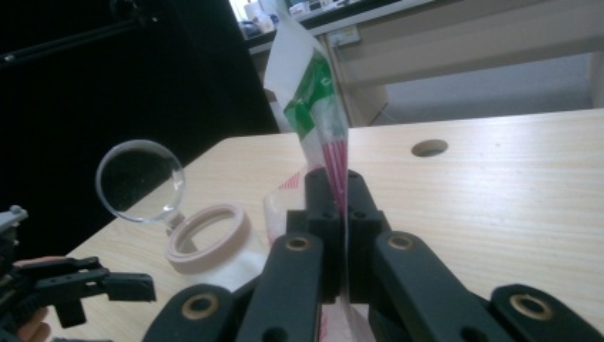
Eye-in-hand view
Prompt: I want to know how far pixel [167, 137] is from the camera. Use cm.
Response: 125.1 centimetres

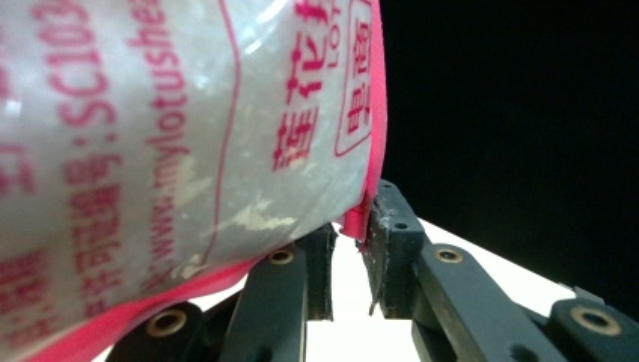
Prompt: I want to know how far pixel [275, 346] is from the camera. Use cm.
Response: 5.2 centimetres

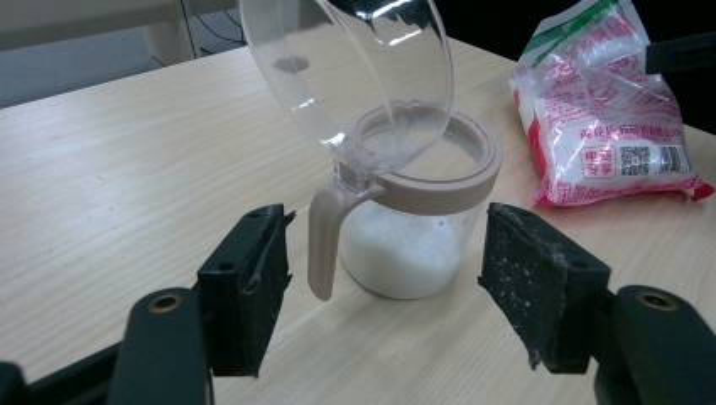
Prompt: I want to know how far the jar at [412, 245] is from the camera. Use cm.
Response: 18.6 centimetres

